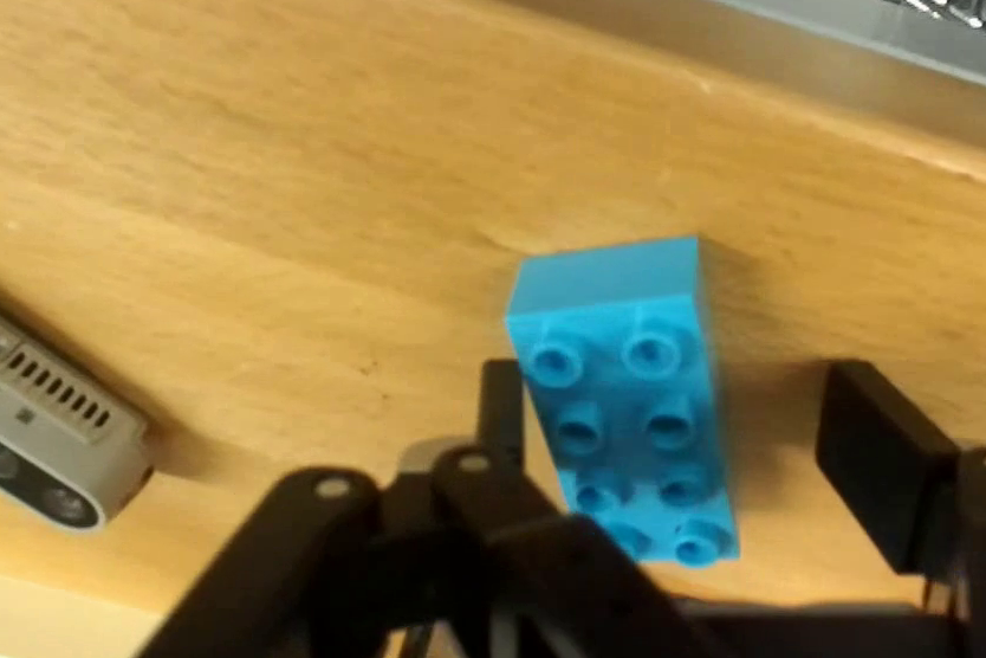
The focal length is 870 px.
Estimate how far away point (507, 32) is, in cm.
14.1
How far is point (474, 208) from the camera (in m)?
0.162
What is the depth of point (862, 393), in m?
0.150
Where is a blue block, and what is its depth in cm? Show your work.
Pixel: (626, 401)
Edge pixels: (540, 423), (718, 397)
Span in the image = √((718 − 540)² + (423 − 397)²) = 180 px
True span ≈ 3.2 cm
Distance = focal length × true span ÷ span in the image = 870 × 3.2 ÷ 180 = 15.5 cm
